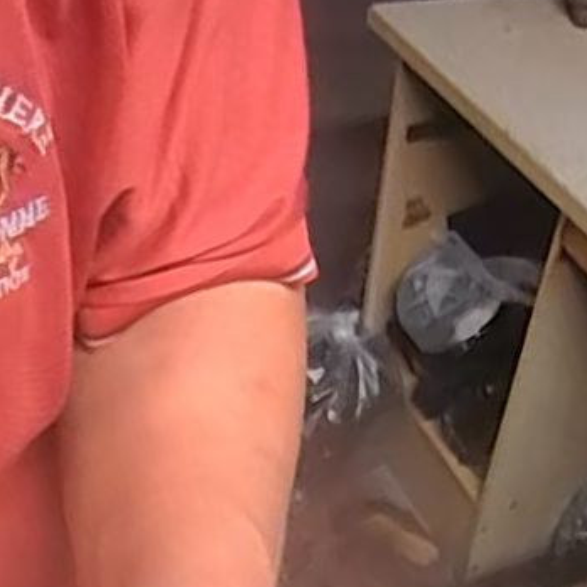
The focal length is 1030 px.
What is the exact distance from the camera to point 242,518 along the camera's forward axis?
0.843 ft

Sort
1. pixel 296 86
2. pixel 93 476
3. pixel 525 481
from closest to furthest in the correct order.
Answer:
pixel 93 476, pixel 296 86, pixel 525 481

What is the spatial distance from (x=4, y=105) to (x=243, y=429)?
0.384ft

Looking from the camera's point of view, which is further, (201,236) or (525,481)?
(525,481)

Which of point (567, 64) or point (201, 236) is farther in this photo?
point (567, 64)

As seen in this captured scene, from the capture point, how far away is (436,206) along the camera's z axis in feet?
4.805

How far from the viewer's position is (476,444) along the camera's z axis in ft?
4.664

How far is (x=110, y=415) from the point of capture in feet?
1.025

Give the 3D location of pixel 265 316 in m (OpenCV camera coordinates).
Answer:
(-0.009, 0.008, 0.347)

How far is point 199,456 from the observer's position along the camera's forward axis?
0.276 m

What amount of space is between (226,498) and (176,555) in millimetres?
27

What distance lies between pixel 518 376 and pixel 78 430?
100.6 centimetres

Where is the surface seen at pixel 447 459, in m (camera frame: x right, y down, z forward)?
(0.225, 0.242, 1.478)

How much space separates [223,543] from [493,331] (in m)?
1.226

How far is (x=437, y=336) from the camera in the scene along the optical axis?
1468mm

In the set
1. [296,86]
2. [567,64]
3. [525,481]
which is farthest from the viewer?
[525,481]

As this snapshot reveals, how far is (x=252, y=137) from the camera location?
32.2cm

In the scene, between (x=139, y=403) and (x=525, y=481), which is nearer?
(x=139, y=403)

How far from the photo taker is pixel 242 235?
0.331 meters

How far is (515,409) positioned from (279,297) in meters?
0.992

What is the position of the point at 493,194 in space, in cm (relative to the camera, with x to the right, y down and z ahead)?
(27.1, -13.4, 139.5)

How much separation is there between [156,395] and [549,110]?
0.938 m

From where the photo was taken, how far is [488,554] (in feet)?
4.888
